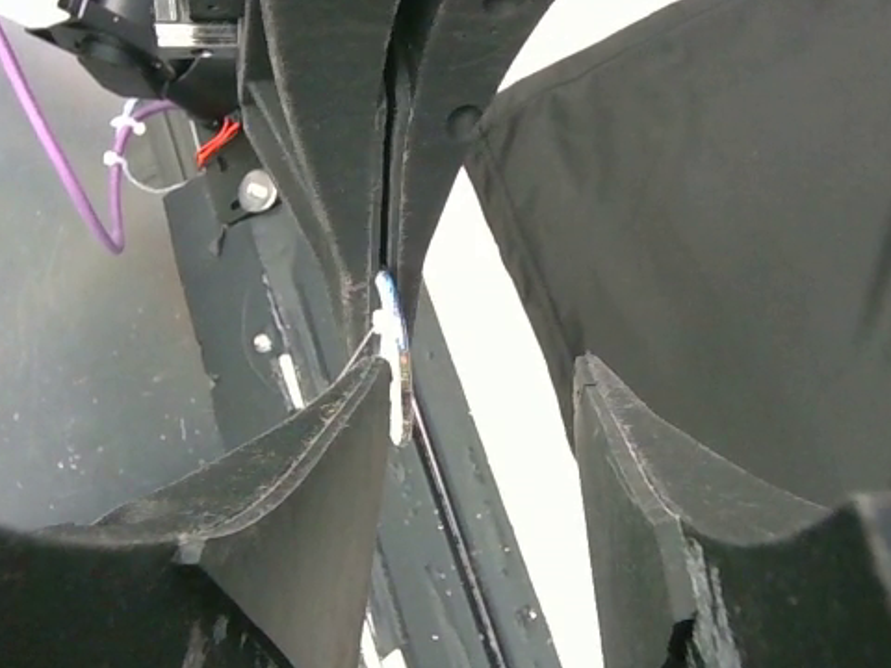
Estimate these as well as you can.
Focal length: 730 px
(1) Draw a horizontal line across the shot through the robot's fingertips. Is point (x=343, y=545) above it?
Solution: No.
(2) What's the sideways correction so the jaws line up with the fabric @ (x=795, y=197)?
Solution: Right 6.1 in.
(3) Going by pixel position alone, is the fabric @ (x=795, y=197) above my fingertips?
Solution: Yes.
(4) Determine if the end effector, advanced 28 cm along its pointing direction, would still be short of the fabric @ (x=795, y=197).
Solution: No.
